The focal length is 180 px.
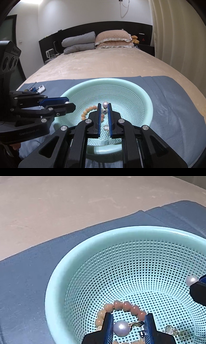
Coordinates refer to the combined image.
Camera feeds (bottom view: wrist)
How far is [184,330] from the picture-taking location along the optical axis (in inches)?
7.62

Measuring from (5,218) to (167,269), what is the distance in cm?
39.7

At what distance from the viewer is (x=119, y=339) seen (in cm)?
19.3

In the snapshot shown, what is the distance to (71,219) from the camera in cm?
38.8

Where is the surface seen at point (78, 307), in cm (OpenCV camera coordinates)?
(-2.8, 5.0, 19.4)

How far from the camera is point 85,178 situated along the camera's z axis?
0.617m

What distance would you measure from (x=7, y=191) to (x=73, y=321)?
604 millimetres

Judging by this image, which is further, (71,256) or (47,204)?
(47,204)

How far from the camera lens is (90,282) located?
0.718ft

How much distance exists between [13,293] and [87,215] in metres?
0.234

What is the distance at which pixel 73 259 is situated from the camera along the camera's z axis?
0.199m

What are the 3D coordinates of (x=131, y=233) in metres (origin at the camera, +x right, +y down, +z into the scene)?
(0.037, -0.034, 0.236)

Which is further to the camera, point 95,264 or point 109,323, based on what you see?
point 95,264

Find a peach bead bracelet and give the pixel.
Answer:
[125, 305]

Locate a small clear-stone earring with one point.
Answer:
[171, 330]

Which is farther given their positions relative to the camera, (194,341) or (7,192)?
(7,192)

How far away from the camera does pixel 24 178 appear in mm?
695

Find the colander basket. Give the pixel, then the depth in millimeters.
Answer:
(56,284), 168 millimeters

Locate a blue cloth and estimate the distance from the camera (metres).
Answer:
[8, 287], 0.250 metres

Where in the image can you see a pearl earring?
(121,328)

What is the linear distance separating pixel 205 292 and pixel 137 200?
1.273ft

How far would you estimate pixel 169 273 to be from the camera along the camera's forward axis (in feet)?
0.795
